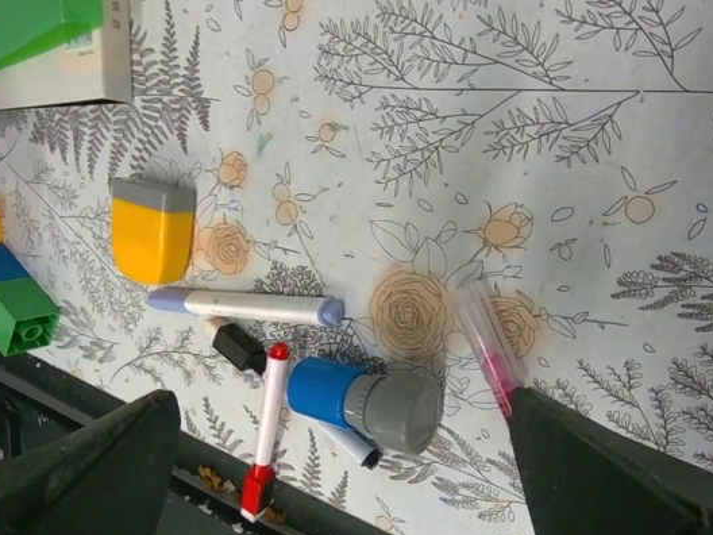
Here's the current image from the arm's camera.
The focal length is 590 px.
Query: Sideways bump of the yellow eraser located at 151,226 with the gripper: trailing edge is right or left, camera view?
Result: right
Query: To turn away from the yellow eraser, should the wrist camera pan left or right?
Result: right
Query: Would the part of the floral cloth located at 628,158 survive a crop that discards the right half of the image?
Result: no
Query: Turning the camera which way, right or left, would fail to move the floral cloth located at 628,158 toward the centre of the frame?
Result: left
